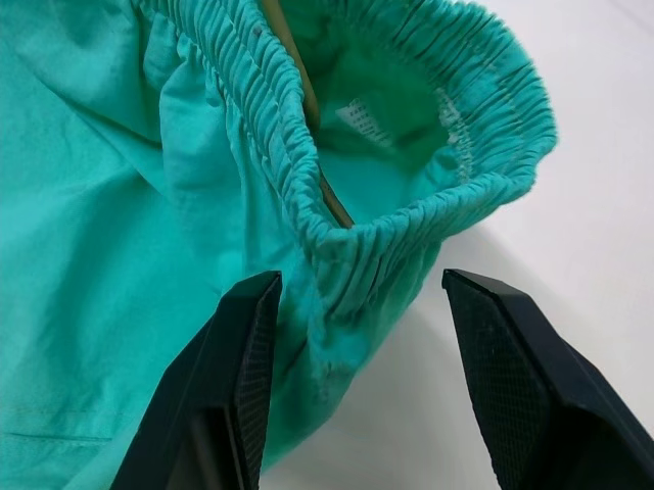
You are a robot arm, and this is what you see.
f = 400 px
viewer distance to the surface at (117, 225): 13.5cm
camera depth of the surface at (450, 133): 9.6cm
the surface at (215, 145) observed depth: 12.3cm
camera depth of the surface at (280, 95): 8.3cm
the surface at (147, 25) camera depth: 13.2cm
spatial distance the surface at (215, 145) to the surface at (69, 409): 8.6cm
the surface at (71, 167) camera distance: 14.3cm
camera range to the surface at (69, 409): 11.0cm
